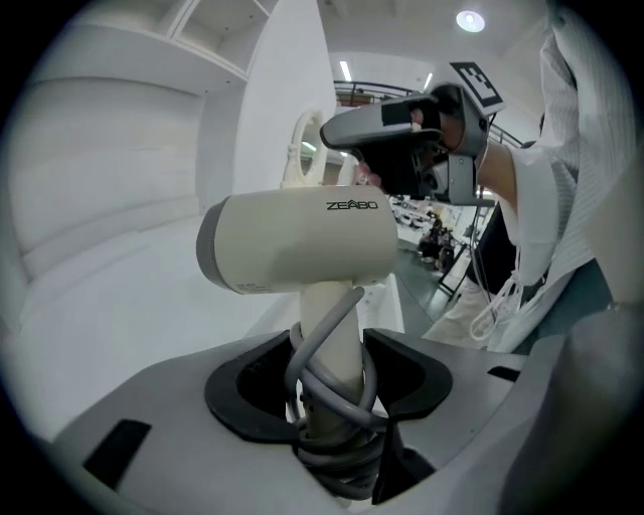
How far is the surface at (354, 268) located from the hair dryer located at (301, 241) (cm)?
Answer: around 3.6 cm
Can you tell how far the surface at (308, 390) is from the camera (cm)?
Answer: around 7.4 cm
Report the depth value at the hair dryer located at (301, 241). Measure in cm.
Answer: around 8.4 cm
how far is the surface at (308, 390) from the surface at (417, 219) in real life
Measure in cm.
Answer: around 393.9 cm
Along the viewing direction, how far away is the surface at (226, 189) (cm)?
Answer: around 46.2 cm
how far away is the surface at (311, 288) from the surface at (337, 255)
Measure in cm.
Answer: around 2.7 cm
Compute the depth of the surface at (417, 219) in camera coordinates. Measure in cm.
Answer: around 321.8 cm
